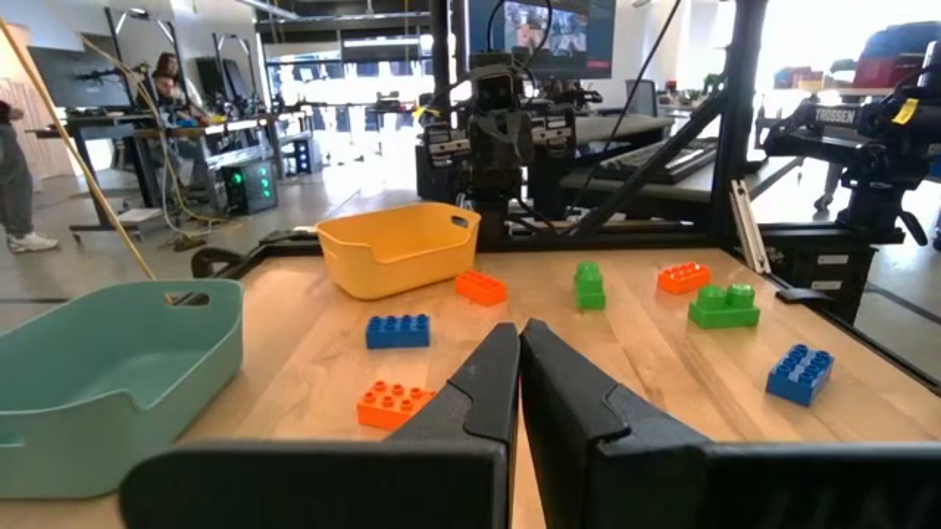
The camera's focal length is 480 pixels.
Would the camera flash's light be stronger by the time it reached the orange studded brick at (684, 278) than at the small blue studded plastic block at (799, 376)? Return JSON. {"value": "no"}
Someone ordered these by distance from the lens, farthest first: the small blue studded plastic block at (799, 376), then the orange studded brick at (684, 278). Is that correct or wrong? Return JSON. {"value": "wrong"}
